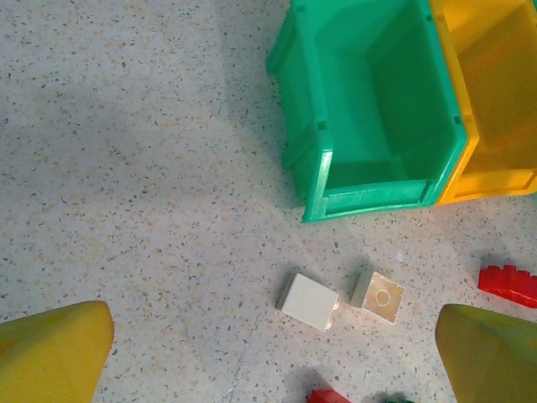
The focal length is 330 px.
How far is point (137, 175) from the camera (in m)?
0.25
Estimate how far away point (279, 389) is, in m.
0.24
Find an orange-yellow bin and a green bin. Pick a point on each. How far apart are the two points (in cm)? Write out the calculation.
Orange-yellow bin: at (495, 92), depth ≈ 33.0 cm
Green bin: at (377, 109), depth ≈ 32.2 cm
Gap across the image ≈ 12.5 cm
Depth gap = 33.0 - 32.2 = 0.8 cm
Distance = √(gap across the image² + depth gap²) = √(12.5² + 0.8²) = 12.5 cm
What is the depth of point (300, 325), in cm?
25.8
